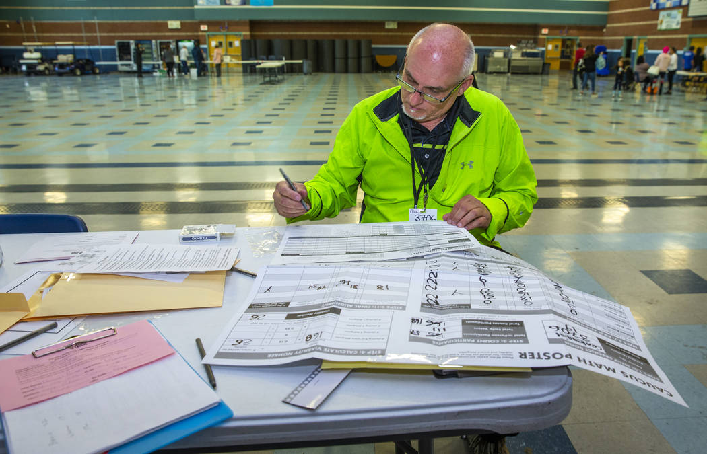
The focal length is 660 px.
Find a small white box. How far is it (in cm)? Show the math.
Location: (205, 232)
Edge pixels: (179, 237), (235, 229)
Apparent size = sqrt((235 - 179)^2 + (237 - 229)^2) = 57 px
True size ≈ 12.9 cm
Depth = focal length * true size / apparent size = 660 * 12.9 / 57 = 149.4 cm
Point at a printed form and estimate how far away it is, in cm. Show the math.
Location: (437, 317)
Edge pixels: (239, 313), (638, 331)
Apparent size = sqrt((638 - 239)^2 + (331 - 313)^2) = 399 px
True size ≈ 66.8 cm
Depth = focal length * true size / apparent size = 660 * 66.8 / 399 = 110.5 cm
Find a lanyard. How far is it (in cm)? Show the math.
Location: (419, 168)
Edge pixels: (400, 112), (424, 210)
Apparent size = sqrt((424 - 400)^2 + (210 - 112)^2) = 101 px
True size ≈ 26.3 cm
Depth = focal length * true size / apparent size = 660 * 26.3 / 101 = 171.9 cm
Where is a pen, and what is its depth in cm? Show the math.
Location: (207, 366)
Edge pixels: (196, 337), (215, 388)
Apparent size = sqrt((215 - 196)^2 + (388 - 337)^2) = 54 px
True size ≈ 8.2 cm
Depth = focal length * true size / apparent size = 660 * 8.2 / 54 = 100.2 cm
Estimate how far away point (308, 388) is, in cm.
98.0
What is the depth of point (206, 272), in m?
1.32
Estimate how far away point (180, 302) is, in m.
1.20
